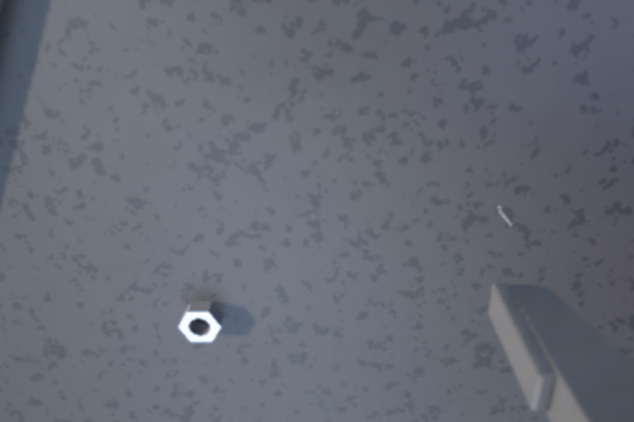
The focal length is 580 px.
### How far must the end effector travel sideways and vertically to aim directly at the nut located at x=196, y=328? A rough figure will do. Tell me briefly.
Adjust 1 inch to the left and 3 inches down.

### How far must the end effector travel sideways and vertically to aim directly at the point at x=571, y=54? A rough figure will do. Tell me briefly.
Adjust 3 inches to the right and 1 inch up.

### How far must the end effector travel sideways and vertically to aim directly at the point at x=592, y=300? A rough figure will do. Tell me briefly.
Adjust 4 inches to the right and 3 inches down.

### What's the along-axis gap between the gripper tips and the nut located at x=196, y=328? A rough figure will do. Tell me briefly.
About 4 inches along the axis.

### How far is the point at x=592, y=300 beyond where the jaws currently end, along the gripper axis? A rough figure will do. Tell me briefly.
Approximately 4 inches.

